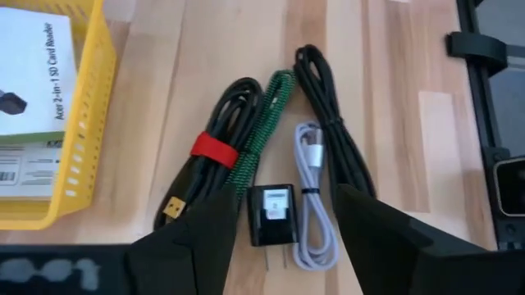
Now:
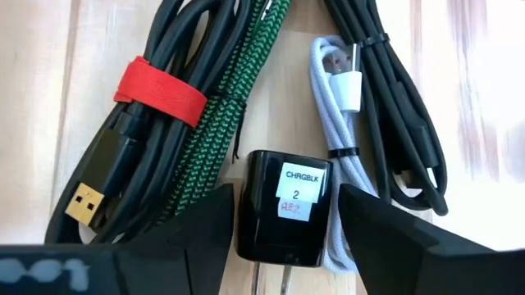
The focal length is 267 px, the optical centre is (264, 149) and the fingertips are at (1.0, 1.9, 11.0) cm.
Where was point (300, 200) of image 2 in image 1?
[278, 208]
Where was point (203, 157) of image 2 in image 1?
[235, 186]
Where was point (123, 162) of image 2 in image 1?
[195, 186]
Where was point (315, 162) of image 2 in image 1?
[282, 186]
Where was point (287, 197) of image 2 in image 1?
[270, 208]
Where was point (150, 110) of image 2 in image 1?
[208, 159]
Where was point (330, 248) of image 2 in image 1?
[299, 250]
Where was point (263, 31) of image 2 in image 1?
[271, 115]
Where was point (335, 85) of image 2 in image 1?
[307, 151]
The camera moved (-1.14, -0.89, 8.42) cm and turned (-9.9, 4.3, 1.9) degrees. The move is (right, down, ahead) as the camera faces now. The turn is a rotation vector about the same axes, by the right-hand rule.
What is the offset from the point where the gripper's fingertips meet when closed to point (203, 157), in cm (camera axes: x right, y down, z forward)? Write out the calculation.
Match in image 1: (235, 186)
Lens distortion: small
Without the rotation = (235, 186) rotated by (9.9, -4.3, -1.9) degrees = (215, 141)
Parallax in y = 141 - 157 = -16 px
Pixels from centre = 141 - 149 = -8 px
Depth = (focal length × move down - pixels from centre × move ahead) / parallax = (267 × (-0.89) - (-8) × 8.42) / (-16) = (-237.63 - (-67.36)) / (-16) = -170.27 / (-16) = 10.6 cm
Right of the camera = (x - centre x) × depth / focal length = (203 - 264) × 10.6 / 267 = -2.4 cm
Down from the camera = (y - centre y) × depth / focal length = (157 - 149) × 10.6 / 267 = 0.3 cm
Offset = (right, down, depth) - fingertips = (-2.4, 0.3, 10.6) - (1.0, 1.9, 11.0) = (-3.4, -1.6, -0.4) cm
Between the fingers? maybe
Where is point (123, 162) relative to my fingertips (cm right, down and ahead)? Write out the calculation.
Match in image 1: (195, 186)
Lens distortion: small
Without the rotation = (195, 186) rotated by (9.9, -4.3, -1.9) degrees = (174, 143)
Parallax in x = 174 - 123 = 51 px
Pixels from centre = 174 - 264 = -90 px
Depth = (focal length × move right - pixels from centre × move ahead) / parallax = (267 × (-1.14) - (-90) × 8.42) / 51 = (-304.38 - (-757.8)) / 51 = 453.42 / 51 = 8.9 cm
Right of the camera = (x - centre x) × depth / focal length = (123 - 264) × 8.9 / 267 = -4.7 cm
Down from the camera = (y - centre y) × depth / focal length = (162 - 149) × 8.9 / 267 = 0.4 cm
Offset = (right, down, depth) - fingertips = (-4.7, 0.4, 8.9) - (1.0, 1.9, 11.0) = (-5.7, -1.5, -2.1) cm
Between the fingers? no
